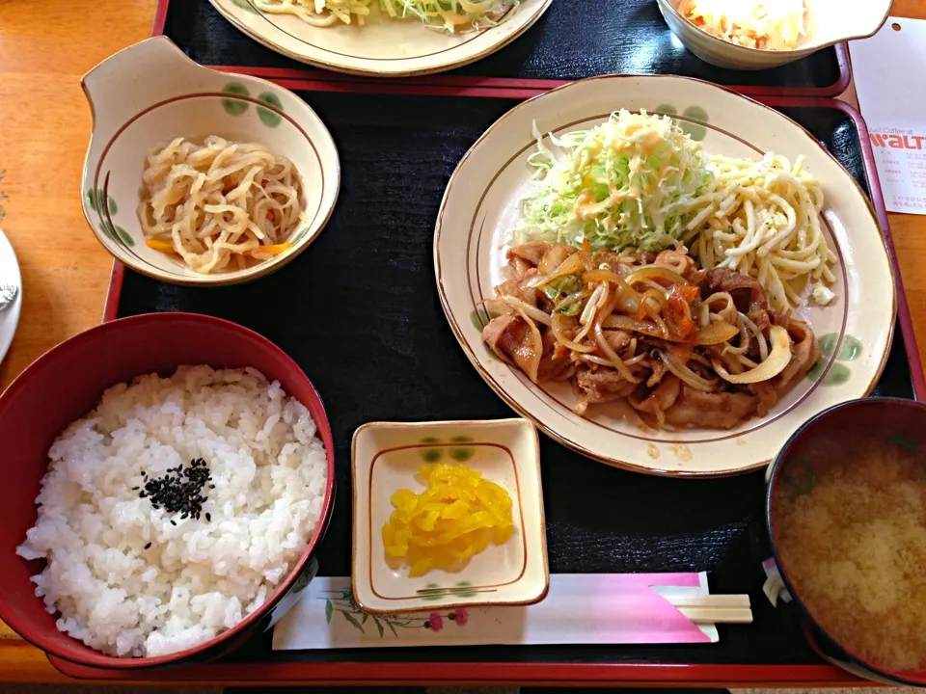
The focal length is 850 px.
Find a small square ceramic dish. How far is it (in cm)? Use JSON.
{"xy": [399, 471], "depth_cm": 41.1}
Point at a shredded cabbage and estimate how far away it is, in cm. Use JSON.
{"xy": [614, 184], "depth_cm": 47.3}
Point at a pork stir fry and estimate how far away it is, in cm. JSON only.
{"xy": [647, 333], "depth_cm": 44.0}
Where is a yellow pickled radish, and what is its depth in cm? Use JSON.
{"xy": [447, 519], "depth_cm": 39.1}
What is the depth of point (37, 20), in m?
0.530
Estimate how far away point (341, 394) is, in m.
0.440
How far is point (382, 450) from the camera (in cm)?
40.8
